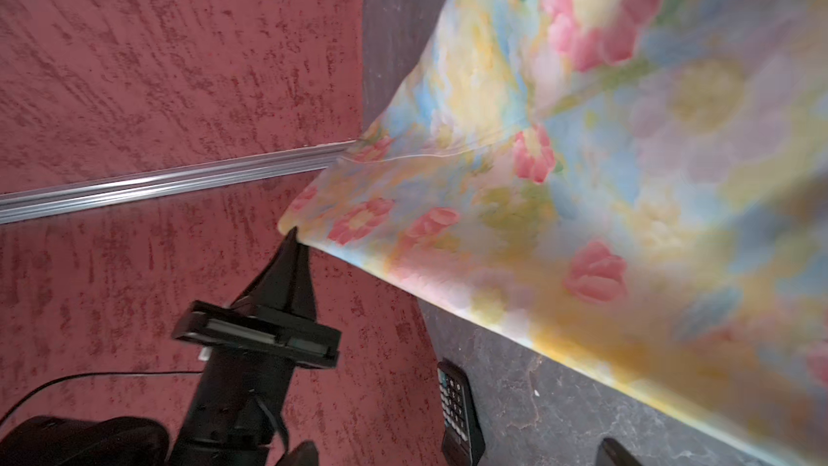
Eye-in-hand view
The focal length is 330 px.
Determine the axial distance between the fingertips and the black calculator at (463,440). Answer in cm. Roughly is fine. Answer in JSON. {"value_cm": 27}
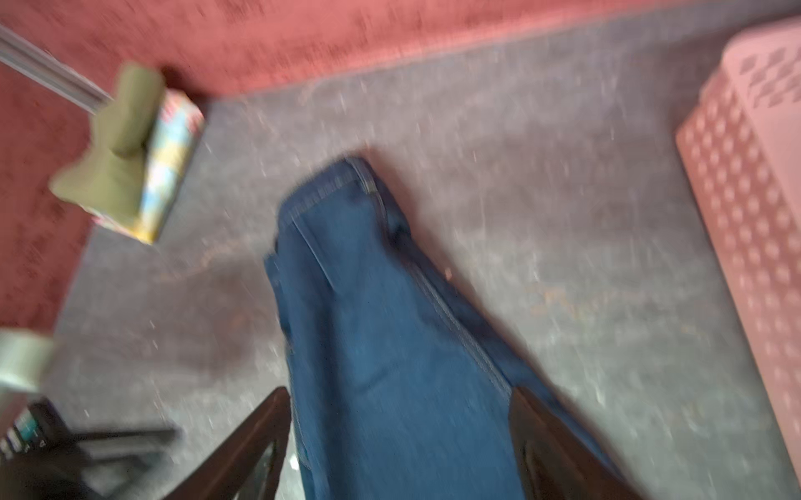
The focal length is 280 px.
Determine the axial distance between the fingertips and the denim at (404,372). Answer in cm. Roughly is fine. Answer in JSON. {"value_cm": 12}
